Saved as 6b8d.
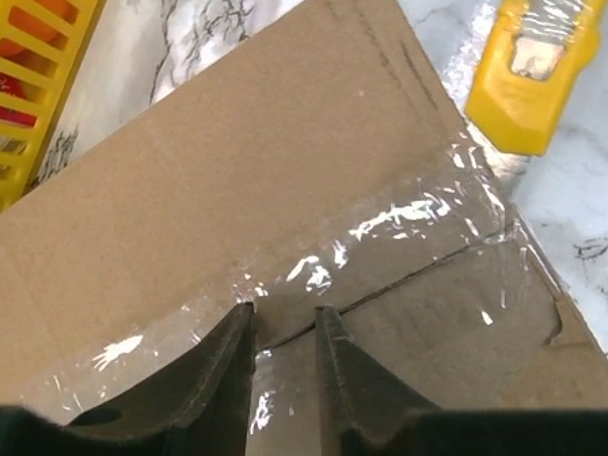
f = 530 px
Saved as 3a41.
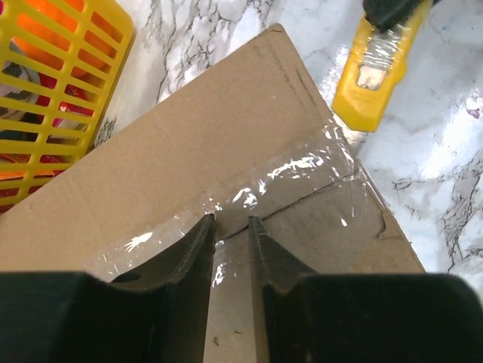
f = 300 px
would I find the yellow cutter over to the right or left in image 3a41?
Right
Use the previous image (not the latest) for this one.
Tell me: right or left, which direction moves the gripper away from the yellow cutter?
Left
